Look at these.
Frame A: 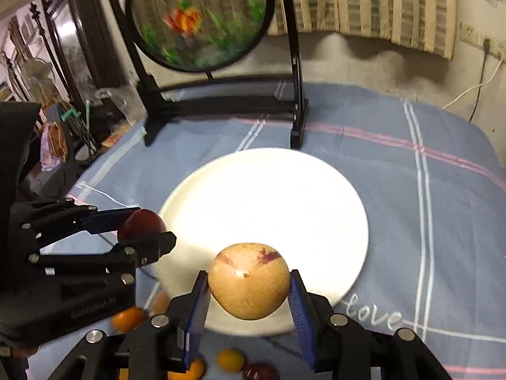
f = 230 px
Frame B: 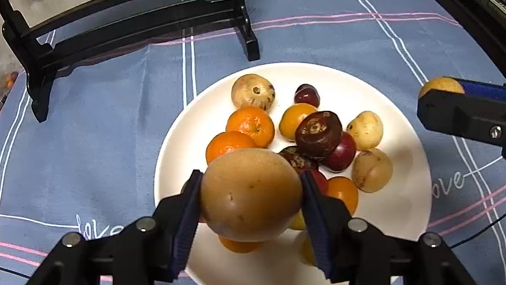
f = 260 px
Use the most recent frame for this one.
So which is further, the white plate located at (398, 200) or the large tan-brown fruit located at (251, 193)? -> The white plate.
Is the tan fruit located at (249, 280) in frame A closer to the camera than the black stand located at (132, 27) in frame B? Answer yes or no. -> Yes.
